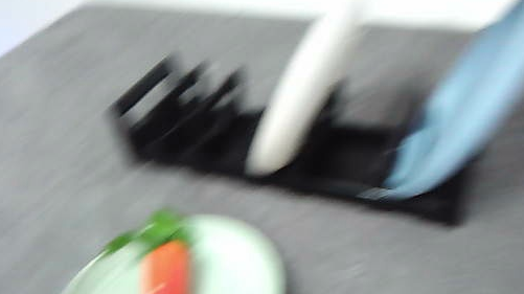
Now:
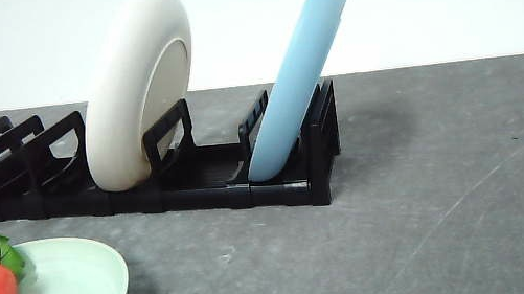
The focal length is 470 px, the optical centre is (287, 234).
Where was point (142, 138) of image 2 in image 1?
[299, 137]
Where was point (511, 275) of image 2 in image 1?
out of view
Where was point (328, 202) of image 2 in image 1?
[459, 228]
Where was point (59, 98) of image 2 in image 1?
[201, 2]
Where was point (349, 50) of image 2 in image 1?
hidden
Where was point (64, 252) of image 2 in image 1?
[223, 232]
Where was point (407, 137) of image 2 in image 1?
out of view
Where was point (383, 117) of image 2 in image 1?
out of view
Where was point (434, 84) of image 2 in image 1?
out of view
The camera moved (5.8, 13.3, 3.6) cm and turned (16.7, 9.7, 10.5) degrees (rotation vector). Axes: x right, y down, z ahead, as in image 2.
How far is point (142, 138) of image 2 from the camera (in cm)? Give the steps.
In image 1: (299, 137)
Lens distortion: small
Corrected for the turn = (299, 137) rotated by (-16.7, -9.7, -10.5) degrees = (214, 281)
Parallax in y = 281 − 138 = 143 px
Pixels from centre = 281 − 234 = 47 px
Depth = (focal length × move down − pixels from centre × move ahead) ÷ parallax = (470 × 13.3 − 47 × 3.6) ÷ 143 = (6251 − 169.2) ÷ 143 = 6081.8 ÷ 143 = 42.5 cm
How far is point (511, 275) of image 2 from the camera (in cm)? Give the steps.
In image 1: out of view, so can't triangulate
Depth by eye ≈ 30.7 cm
